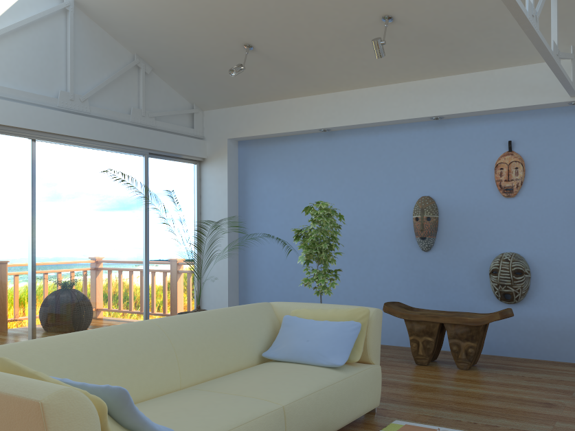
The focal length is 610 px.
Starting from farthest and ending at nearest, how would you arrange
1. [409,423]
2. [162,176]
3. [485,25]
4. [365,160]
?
1. [162,176]
2. [365,160]
3. [485,25]
4. [409,423]

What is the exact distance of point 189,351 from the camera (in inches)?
125

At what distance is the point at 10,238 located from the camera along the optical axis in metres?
5.05

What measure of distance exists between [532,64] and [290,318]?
3.15 m

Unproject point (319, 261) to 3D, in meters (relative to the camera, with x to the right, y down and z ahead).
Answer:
(0.28, 0.40, 5.25)

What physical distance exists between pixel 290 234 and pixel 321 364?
3374 mm

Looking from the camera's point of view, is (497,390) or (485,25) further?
(485,25)

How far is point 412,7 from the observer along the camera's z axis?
4846 mm

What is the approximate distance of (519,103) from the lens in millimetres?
5234

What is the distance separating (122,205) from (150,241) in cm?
56

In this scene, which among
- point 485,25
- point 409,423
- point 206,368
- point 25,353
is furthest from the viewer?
point 485,25

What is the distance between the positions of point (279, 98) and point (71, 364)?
14.6 feet

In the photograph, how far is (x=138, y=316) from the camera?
6.21 metres

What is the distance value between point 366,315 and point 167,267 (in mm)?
3554

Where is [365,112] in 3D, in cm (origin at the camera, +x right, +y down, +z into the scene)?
(77, -102, 601)

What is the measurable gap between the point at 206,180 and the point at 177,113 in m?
0.83

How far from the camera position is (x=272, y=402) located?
9.08 ft

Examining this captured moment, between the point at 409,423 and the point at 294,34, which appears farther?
the point at 294,34

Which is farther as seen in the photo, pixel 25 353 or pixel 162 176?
pixel 162 176

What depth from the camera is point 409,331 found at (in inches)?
203

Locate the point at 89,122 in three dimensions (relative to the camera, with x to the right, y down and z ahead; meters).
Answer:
(-1.82, -0.86, 5.68)

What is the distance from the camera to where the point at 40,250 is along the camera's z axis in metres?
5.28

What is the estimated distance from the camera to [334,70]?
5.84 m
